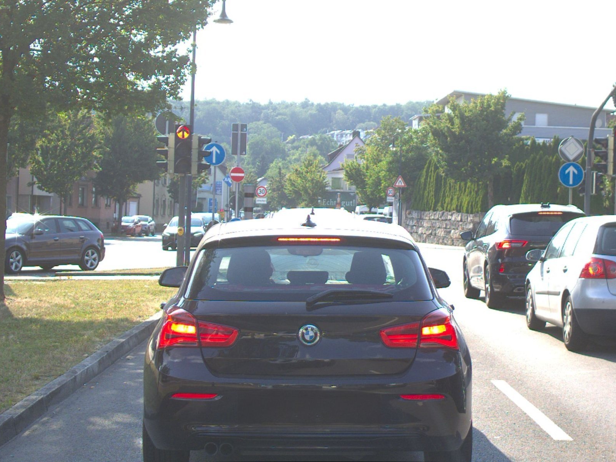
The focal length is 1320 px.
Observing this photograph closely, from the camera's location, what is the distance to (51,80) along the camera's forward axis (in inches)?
689

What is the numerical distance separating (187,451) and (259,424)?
508 mm

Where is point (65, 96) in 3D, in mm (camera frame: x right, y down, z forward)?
(-3158, -1742, 17209)

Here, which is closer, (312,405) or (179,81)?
(312,405)

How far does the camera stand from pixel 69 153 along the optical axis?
255 ft

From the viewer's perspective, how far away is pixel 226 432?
21.1 ft

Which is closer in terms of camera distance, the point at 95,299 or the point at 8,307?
the point at 8,307

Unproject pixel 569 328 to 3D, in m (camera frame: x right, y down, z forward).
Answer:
(2.96, 1.10, 14.95)

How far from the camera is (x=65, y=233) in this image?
3289 centimetres

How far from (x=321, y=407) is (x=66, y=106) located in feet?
40.7

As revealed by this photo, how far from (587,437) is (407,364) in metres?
2.87

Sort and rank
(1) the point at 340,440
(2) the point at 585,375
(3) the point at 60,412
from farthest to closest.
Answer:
(2) the point at 585,375, (3) the point at 60,412, (1) the point at 340,440

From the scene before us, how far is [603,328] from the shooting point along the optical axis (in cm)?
1360

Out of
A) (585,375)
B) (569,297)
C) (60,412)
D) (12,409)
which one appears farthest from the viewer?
(569,297)

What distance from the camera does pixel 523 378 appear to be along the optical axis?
11871mm

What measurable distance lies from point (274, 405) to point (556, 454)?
8.44 ft

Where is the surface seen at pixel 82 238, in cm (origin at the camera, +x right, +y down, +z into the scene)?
(-563, 18, 3297)

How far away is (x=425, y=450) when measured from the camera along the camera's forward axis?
652 cm

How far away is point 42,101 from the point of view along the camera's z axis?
17.2 metres

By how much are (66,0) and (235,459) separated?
12.3 meters

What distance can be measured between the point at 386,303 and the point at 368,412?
552 millimetres

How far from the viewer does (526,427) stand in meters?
9.30

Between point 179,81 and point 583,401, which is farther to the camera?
point 179,81
